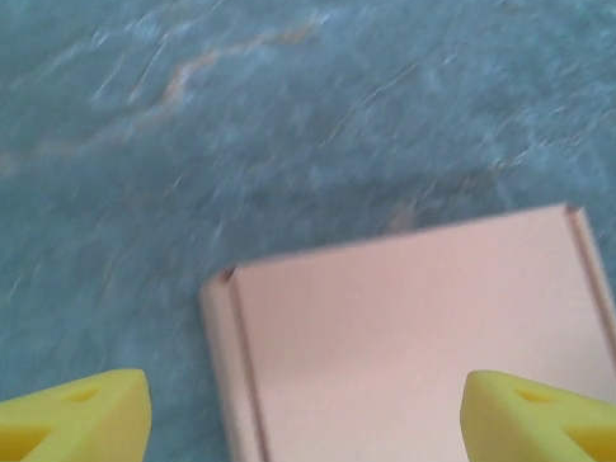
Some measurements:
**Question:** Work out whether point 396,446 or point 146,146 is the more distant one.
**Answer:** point 146,146

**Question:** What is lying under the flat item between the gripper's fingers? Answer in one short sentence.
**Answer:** A veined, stone-like surface is under it.

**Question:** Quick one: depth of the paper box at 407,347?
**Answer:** 16.9 cm

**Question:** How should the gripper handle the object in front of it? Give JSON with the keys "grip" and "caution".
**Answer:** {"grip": "hold it by two opposite sides", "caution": "squeeze gently so the cardboard is not crushed"}

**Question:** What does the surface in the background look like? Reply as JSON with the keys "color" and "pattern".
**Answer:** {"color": "blue-green", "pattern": "marbled, with lighter veins"}

